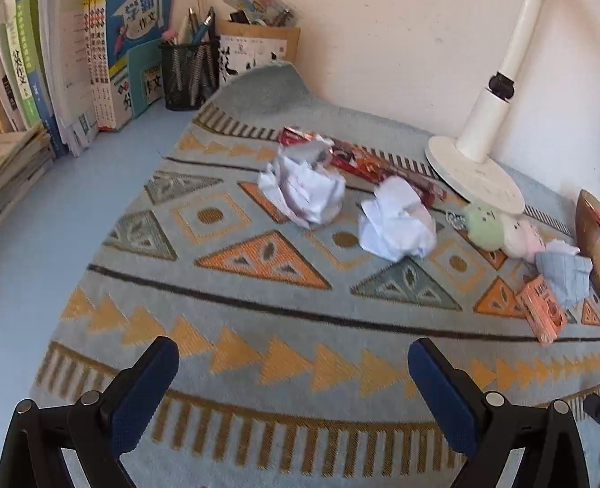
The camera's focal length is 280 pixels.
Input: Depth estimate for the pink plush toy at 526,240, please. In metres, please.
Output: 0.207
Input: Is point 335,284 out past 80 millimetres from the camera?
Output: yep
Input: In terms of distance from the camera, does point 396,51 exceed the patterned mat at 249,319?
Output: yep
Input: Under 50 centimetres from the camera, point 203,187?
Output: yep
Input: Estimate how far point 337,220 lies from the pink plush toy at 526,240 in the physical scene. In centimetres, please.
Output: 19.7
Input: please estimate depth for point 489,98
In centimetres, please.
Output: 24.9
